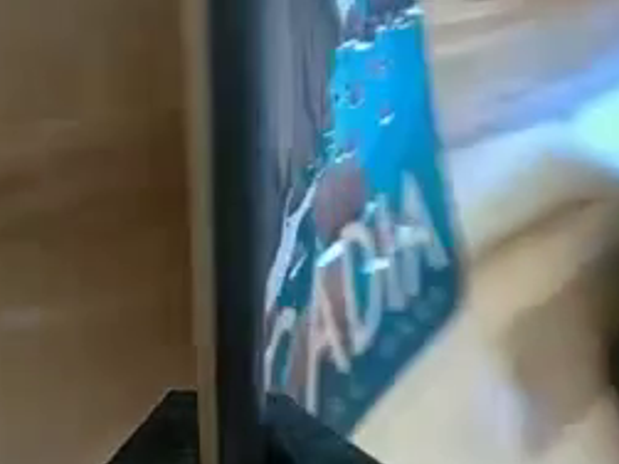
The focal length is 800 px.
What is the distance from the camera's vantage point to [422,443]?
0.22m

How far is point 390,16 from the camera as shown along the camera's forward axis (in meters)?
0.19

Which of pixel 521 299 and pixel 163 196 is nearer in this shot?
pixel 163 196

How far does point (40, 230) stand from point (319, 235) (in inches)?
2.13

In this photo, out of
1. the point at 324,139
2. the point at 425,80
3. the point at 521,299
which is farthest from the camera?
the point at 521,299

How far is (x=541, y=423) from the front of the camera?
0.27m

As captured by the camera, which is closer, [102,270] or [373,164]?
[102,270]

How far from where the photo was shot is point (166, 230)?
0.16m

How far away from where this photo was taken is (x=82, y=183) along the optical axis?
5.79 inches

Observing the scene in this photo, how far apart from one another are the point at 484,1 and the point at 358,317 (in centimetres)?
13.0

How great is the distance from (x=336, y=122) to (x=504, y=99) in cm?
11.3

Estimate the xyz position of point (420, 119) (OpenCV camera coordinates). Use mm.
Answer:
(25, -27, 206)

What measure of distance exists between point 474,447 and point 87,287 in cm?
13.6

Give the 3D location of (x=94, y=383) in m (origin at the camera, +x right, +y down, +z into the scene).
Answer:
(-0.040, 0.029, 0.145)

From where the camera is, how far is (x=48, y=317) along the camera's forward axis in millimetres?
138

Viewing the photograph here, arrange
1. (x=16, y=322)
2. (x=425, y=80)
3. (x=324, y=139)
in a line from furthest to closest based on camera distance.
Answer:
(x=425, y=80) → (x=324, y=139) → (x=16, y=322)

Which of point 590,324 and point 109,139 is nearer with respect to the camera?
point 109,139

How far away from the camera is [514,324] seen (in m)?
0.26

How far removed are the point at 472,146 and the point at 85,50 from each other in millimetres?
133

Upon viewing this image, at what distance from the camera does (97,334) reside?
0.15 meters

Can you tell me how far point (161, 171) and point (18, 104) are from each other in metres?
0.03

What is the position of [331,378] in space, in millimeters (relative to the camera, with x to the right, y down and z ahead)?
(4, 30, 167)

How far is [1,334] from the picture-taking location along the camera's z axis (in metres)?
0.13
